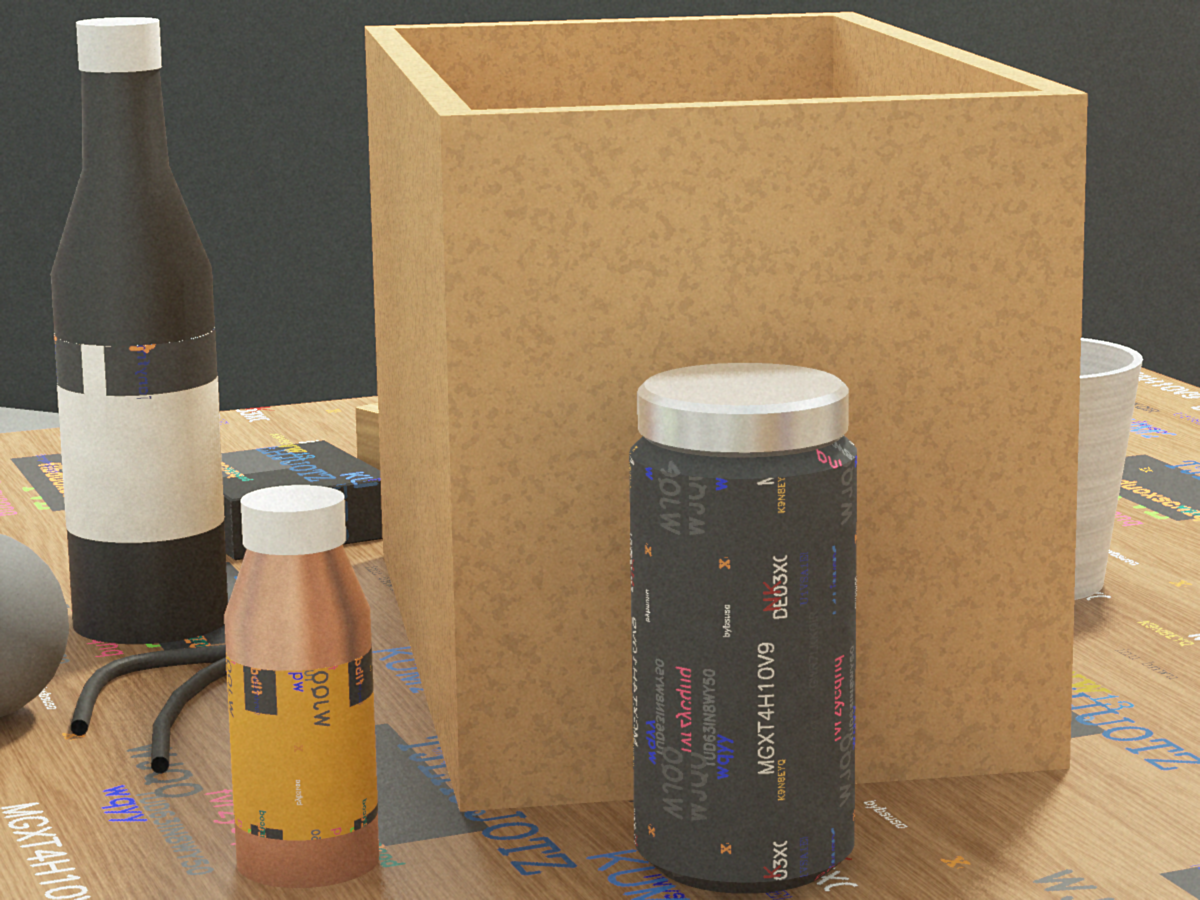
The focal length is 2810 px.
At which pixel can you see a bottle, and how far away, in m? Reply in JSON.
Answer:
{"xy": [136, 365], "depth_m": 1.038}

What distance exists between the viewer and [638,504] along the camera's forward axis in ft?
2.65

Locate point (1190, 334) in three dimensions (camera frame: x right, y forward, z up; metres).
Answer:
(0.884, 4.209, 0.173)

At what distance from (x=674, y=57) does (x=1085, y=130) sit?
299 millimetres

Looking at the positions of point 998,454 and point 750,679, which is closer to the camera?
point 750,679

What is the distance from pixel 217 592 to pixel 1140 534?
39.3cm

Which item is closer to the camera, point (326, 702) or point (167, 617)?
point (326, 702)

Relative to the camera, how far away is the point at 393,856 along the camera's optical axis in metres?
0.85

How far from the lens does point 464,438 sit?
0.86 meters

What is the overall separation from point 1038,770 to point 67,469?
0.39 metres

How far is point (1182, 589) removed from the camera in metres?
1.11

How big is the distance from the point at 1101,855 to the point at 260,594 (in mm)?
263

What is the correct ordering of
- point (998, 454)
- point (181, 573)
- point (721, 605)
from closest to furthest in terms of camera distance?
1. point (721, 605)
2. point (998, 454)
3. point (181, 573)

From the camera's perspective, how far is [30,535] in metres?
1.22

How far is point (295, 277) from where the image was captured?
4.90 m

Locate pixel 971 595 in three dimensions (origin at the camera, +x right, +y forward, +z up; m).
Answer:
(0.119, 0.898, -0.046)

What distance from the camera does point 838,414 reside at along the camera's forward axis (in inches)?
31.43

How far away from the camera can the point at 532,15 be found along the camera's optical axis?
15.032 feet
